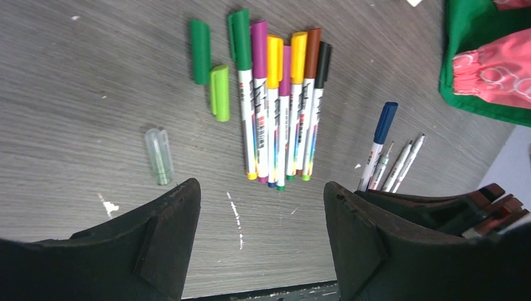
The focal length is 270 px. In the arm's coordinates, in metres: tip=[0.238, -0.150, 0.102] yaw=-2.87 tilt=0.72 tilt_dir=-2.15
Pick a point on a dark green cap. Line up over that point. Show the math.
Dark green cap: at (200, 29)
Going straight down, the gripper lands at: (200, 136)
Offset right in the picture ≈ 0.001 m
Offset up in the picture ≈ 0.078 m
Picture right, in the arm's axes = (cos(yaw), sin(yaw)) = (cos(-2.87), sin(-2.87)) = (-0.963, -0.268)
Picture up, in the arm's axes = (-sin(yaw), cos(yaw)) = (0.268, -0.963)
Move = offset right × picture right + offset up × picture up = 0.001 × (-0.963, -0.268) + 0.078 × (0.268, -0.963) = (0.020, -0.075) m
New position = tip + move = (0.238, -0.150) + (0.020, -0.075) = (0.258, -0.225) m
Distance to move = √(0.020² + (-0.075)²) = 0.078 m
Lined up before moving (within 0.02 m)? 0.078 ≥ 0.02, so no
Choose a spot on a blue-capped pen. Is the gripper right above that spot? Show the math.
Blue-capped pen: at (364, 183)
Going straight down, the gripper lands at: (200, 136)
Offset right in the picture ≈ 0.154 m
Offset up in the picture ≈ -0.069 m
Picture right, in the arm's axes = (cos(yaw), sin(yaw)) = (cos(-2.87), sin(-2.87)) = (-0.963, -0.268)
Picture up, in the arm's axes = (-sin(yaw), cos(yaw)) = (0.268, -0.963)
Move = offset right × picture right + offset up × picture up = 0.154 × (-0.963, -0.268) + (-0.069) × (0.268, -0.963) = (-0.167, 0.025) m
New position = tip + move = (0.238, -0.150) + (-0.167, 0.025) = (0.071, -0.125) m
Distance to move = √((-0.167)² + 0.025²) = 0.169 m
Lined up (within 0.02 m)? 0.169 ≥ 0.02, so no
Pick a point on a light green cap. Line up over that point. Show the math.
Light green cap: at (220, 106)
Going straight down, the gripper lands at: (200, 136)
Offset right in the picture ≈ 0.013 m
Offset up in the picture ≈ 0.024 m
Picture right, in the arm's axes = (cos(yaw), sin(yaw)) = (cos(-2.87), sin(-2.87)) = (-0.963, -0.268)
Picture up, in the arm's axes = (-sin(yaw), cos(yaw)) = (0.268, -0.963)
Move = offset right × picture right + offset up × picture up = 0.013 × (-0.963, -0.268) + 0.024 × (0.268, -0.963) = (-0.006, -0.027) m
New position = tip + move = (0.238, -0.150) + (-0.006, -0.027) = (0.232, -0.177) m
Distance to move = √((-0.006)² + (-0.027)²) = 0.028 m
Lined up before moving (within 0.02 m)? 0.028 ≥ 0.02, so no
